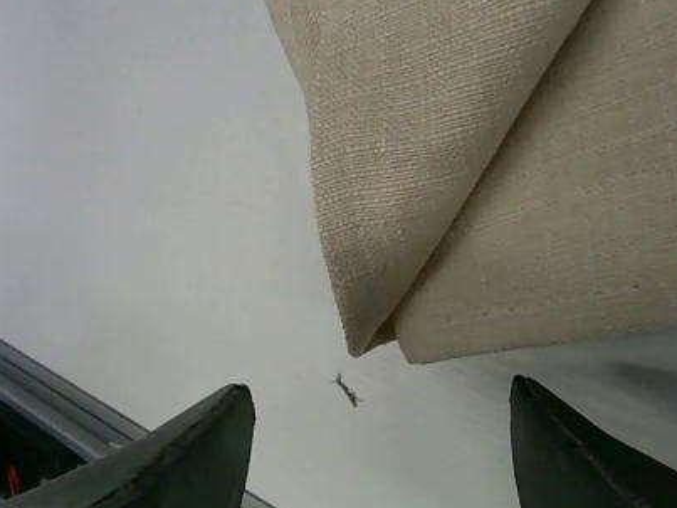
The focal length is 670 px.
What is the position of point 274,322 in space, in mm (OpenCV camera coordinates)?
(-21, 24, 230)

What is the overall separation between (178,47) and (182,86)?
1.2 centimetres

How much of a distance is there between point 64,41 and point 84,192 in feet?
0.196

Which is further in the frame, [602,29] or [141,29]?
[141,29]

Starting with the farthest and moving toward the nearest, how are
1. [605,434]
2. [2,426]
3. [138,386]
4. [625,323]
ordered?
[2,426]
[138,386]
[625,323]
[605,434]

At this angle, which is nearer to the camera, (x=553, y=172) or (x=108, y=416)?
(x=553, y=172)

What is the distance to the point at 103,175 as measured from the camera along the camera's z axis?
11.02 inches

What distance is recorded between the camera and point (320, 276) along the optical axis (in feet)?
0.686

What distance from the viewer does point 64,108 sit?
11.25 inches

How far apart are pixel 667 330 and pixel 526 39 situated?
0.227 feet

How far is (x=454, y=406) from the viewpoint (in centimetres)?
18.5

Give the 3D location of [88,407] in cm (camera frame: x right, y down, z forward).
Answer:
(-12.9, 8.0, 35.2)

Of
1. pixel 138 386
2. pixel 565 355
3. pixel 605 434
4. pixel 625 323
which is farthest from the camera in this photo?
pixel 138 386

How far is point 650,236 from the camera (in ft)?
0.398

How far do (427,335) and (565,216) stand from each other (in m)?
0.044

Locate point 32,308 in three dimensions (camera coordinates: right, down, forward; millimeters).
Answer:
(-160, 29, 362)

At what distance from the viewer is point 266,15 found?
19.7 centimetres

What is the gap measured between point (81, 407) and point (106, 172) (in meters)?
0.145

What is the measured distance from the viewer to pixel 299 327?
22.2 cm

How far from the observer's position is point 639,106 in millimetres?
120

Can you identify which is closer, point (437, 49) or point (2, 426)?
point (437, 49)

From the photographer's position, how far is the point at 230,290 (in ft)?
0.794
